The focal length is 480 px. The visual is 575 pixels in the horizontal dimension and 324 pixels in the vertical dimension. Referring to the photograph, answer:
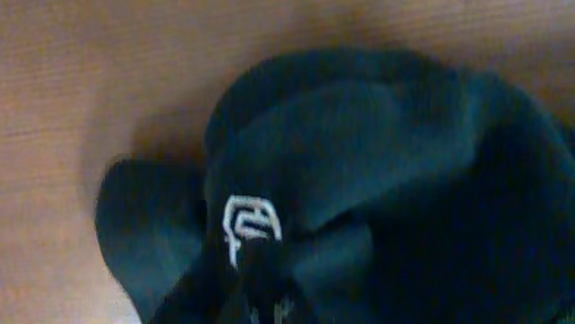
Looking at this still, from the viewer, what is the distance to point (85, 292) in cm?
25.3

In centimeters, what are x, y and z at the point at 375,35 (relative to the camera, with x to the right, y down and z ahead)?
(3.6, -5.1, 19.0)

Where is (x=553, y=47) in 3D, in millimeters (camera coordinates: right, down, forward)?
(101, -44, 180)

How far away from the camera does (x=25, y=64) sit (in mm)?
223

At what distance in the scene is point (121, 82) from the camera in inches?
8.52

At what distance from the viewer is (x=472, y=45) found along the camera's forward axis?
0.185 meters

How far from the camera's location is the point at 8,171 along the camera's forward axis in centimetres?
24.2

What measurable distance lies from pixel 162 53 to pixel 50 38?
0.058 meters

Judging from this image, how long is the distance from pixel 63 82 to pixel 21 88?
25 millimetres

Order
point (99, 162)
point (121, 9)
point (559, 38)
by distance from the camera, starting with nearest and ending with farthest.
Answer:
1. point (559, 38)
2. point (121, 9)
3. point (99, 162)

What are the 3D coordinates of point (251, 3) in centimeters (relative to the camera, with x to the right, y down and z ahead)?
(-1.5, -6.7, 19.6)

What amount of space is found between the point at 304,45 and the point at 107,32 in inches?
3.59

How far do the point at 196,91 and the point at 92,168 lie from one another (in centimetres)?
6.9

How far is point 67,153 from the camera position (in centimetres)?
23.2

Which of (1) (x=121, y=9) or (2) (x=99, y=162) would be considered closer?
(1) (x=121, y=9)

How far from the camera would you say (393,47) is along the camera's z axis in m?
0.190

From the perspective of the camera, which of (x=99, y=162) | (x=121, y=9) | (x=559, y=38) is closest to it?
(x=559, y=38)

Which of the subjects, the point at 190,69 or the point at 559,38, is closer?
the point at 559,38

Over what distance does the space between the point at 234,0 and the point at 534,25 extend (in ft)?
0.390

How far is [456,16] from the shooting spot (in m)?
0.183

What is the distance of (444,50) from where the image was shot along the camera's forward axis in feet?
0.614

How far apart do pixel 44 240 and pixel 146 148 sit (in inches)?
3.26
